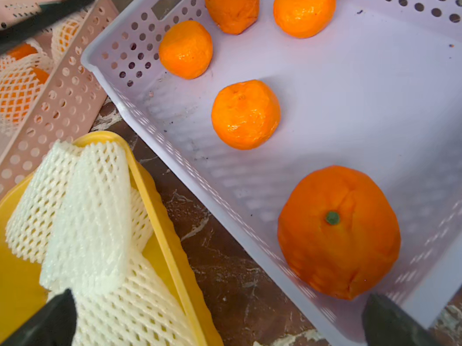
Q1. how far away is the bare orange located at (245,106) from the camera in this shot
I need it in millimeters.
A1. The depth of the bare orange located at (245,106) is 256 millimeters.

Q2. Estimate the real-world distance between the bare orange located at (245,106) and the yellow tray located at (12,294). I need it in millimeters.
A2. The direct distance between the bare orange located at (245,106) and the yellow tray located at (12,294) works out to 258 millimeters.

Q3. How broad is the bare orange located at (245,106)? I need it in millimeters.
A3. A gripper closing on the bare orange located at (245,106) needs an opening of about 61 millimeters.

